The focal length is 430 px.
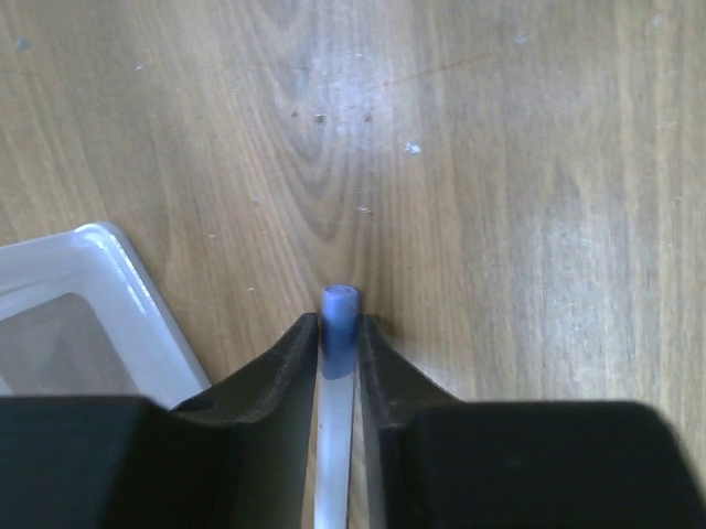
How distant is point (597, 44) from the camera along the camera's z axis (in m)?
0.119

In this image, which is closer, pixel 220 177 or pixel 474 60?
pixel 474 60

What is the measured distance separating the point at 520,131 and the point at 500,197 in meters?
0.020

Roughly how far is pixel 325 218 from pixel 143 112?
0.239ft

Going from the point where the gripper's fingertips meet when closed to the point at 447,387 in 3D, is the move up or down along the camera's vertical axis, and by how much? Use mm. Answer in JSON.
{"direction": "down", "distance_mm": 23}

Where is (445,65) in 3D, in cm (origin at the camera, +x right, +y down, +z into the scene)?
(2.6, -6.1, 12.7)

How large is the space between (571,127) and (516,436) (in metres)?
0.120

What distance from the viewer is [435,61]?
5.02 inches

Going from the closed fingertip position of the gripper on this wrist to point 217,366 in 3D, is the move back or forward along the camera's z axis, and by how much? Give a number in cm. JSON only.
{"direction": "forward", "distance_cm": 1.9}

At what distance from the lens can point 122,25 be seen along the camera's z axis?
0.141 meters

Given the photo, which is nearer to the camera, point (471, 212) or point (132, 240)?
point (471, 212)

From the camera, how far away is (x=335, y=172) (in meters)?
0.141

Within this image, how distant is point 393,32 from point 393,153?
0.115 ft

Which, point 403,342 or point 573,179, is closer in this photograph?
point 573,179

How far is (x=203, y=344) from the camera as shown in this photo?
167 millimetres

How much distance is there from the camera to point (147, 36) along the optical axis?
14.0cm

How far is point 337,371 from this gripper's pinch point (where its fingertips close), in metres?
0.017

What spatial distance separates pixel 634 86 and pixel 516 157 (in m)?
0.036

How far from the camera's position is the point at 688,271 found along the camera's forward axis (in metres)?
0.130

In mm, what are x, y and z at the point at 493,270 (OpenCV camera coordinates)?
(45, 0, 141)

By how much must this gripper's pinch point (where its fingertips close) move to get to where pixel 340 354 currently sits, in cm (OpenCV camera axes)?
(0.1, 1.0, -0.2)

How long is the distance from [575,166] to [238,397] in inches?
4.49

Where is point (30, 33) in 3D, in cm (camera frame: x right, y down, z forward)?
(-11.2, -8.1, 14.7)

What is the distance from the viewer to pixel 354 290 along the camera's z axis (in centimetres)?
14.8

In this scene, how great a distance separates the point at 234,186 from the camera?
14.8 centimetres
